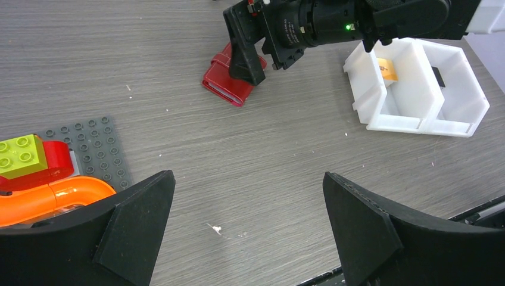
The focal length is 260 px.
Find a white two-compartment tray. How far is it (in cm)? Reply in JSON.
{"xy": [417, 113], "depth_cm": 47.4}
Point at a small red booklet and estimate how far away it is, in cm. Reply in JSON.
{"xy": [228, 84], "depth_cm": 40.8}
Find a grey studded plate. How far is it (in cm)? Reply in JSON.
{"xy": [99, 148], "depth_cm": 33.3}
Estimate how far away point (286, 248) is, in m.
0.354
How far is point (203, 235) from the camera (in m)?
0.333
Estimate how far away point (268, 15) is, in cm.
30.6
